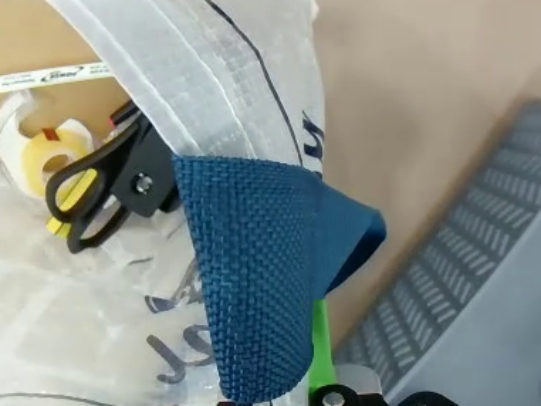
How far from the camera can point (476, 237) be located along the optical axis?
0.980 feet

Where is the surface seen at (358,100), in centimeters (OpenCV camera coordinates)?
(6.4, -7.4, 36.2)

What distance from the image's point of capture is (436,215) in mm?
379

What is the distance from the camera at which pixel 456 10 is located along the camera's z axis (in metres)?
0.35

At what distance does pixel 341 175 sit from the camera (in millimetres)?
372

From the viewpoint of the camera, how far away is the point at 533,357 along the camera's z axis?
1.328 ft

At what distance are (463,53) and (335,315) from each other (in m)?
0.22

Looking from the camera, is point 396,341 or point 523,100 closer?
point 396,341

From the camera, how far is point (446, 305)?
10.78 inches

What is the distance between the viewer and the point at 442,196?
37.7cm

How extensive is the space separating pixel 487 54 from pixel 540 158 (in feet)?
0.36

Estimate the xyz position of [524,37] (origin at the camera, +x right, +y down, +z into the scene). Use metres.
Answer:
(0.199, -0.130, 0.355)

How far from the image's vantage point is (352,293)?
386mm

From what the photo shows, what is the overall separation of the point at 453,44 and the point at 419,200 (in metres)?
0.12

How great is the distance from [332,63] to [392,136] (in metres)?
0.07

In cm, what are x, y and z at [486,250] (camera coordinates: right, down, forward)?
(12.3, 2.6, 27.4)

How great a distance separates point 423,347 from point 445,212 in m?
0.14

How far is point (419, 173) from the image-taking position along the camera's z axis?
37.3cm

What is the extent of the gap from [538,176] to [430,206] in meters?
0.11

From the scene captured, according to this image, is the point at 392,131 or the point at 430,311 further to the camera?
the point at 392,131
